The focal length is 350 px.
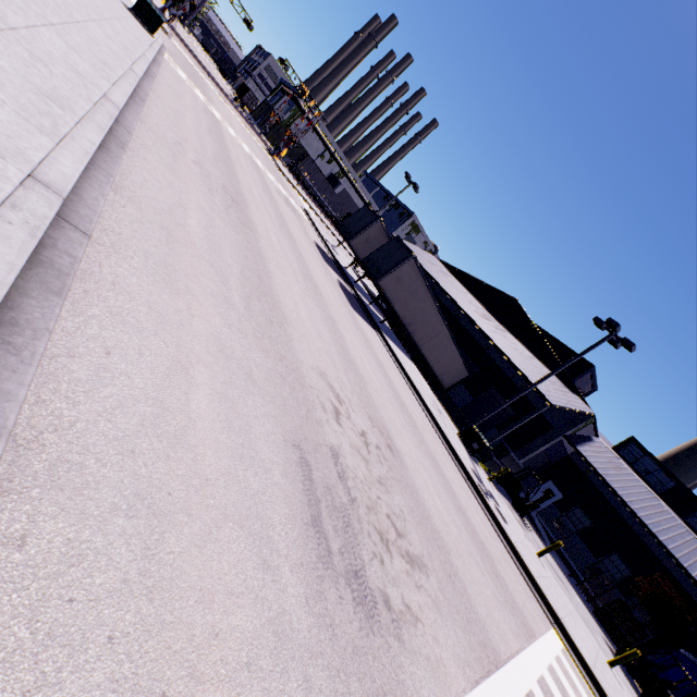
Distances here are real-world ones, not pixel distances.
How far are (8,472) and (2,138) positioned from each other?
3646mm

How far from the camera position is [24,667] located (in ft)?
5.62

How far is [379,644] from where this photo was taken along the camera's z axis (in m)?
3.91

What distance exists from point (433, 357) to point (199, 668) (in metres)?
27.1

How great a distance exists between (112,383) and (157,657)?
2122 mm

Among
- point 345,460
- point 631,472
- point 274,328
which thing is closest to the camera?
point 345,460

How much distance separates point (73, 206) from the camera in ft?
13.9

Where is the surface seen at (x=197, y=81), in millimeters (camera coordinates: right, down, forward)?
(-12565, -22272, 29031)

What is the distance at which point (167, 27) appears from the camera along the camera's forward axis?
35531 mm

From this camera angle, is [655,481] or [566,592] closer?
[566,592]

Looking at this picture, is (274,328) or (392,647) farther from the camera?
(274,328)

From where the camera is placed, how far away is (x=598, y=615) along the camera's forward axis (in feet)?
66.9

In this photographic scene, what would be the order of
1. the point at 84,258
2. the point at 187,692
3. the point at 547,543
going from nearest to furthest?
the point at 187,692, the point at 84,258, the point at 547,543

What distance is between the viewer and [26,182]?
3484mm

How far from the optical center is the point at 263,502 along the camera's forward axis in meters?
3.81

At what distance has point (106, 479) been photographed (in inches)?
102

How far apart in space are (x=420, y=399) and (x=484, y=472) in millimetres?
5822

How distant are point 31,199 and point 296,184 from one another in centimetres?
5316

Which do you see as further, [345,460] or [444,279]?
[444,279]

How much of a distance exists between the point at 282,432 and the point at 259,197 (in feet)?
49.6

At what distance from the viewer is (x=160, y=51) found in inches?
811

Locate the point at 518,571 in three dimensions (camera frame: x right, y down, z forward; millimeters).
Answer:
(5873, 7674, 12008)

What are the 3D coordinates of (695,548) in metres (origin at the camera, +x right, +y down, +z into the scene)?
(22.13, 12.75, 22.23)
